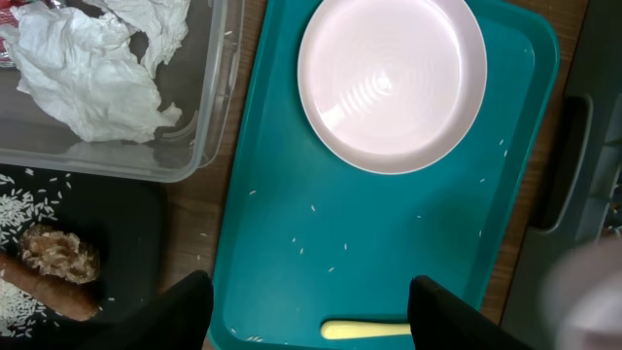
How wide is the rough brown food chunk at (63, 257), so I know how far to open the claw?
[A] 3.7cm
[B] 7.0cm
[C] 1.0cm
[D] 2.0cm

A

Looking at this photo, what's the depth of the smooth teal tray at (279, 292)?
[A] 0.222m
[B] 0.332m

B

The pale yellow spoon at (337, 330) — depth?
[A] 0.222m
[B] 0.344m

B

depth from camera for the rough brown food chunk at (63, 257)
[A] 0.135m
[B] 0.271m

B

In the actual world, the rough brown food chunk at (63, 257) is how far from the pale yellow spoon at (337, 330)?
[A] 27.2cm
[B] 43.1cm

A

